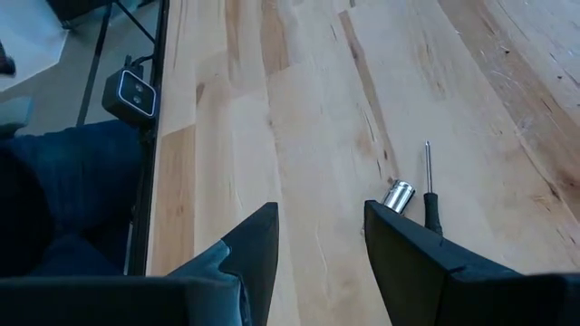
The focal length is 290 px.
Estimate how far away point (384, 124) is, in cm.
23.7
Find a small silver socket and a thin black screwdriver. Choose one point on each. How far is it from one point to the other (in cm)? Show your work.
Small silver socket: at (398, 196), depth ≈ 20.4 cm
Thin black screwdriver: at (430, 194), depth ≈ 20.0 cm
Offset across the image ≈ 2.1 cm
Depth offset = 20.4 - 20.0 = 0.4 cm
Straight-line distance = √(offset across the image² + depth offset²) = √(2.1² + 0.4²) = 2.1 cm
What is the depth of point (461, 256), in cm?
6.5
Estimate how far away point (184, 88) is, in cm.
35.1
